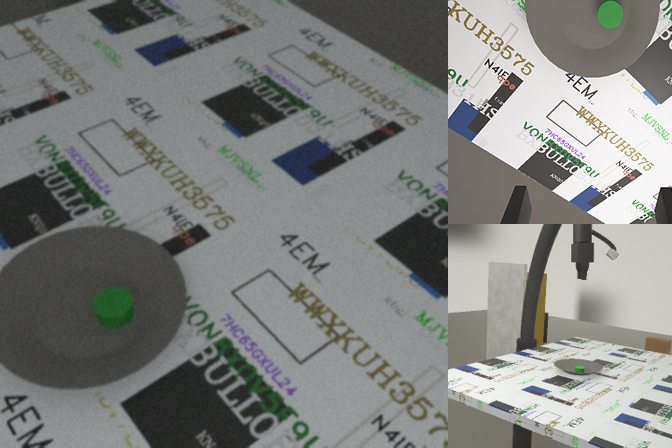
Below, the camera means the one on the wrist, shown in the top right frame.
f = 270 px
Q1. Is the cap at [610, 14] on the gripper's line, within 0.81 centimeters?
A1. No

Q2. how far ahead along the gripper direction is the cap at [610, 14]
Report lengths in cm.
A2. 28.7 centimeters from the fingertips.

